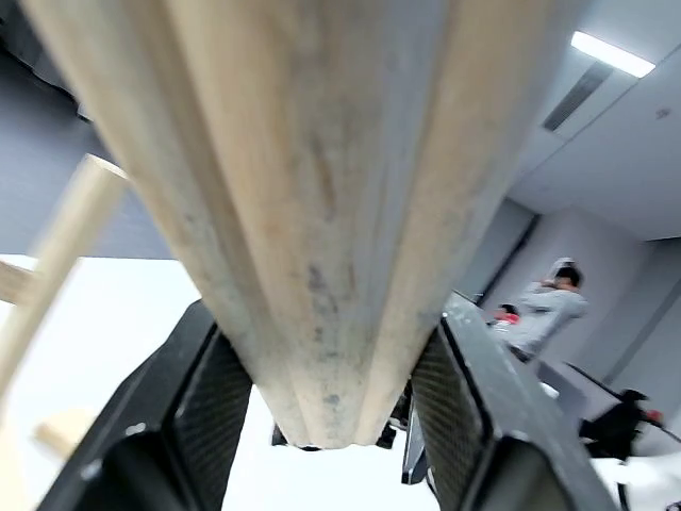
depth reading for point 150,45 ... 2.7 inches
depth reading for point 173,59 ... 2.7 inches
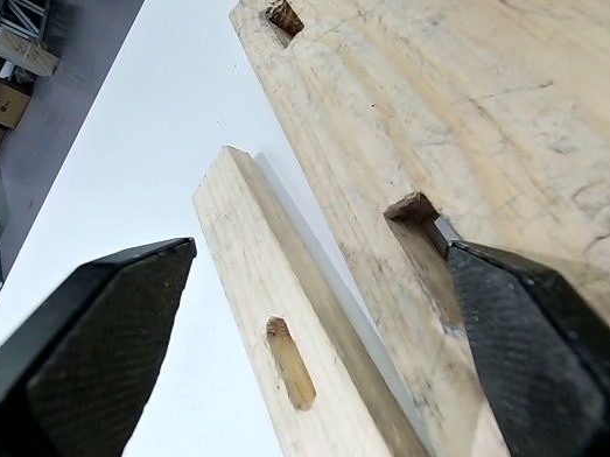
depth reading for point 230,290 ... 5.9 inches
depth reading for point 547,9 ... 3.8 inches
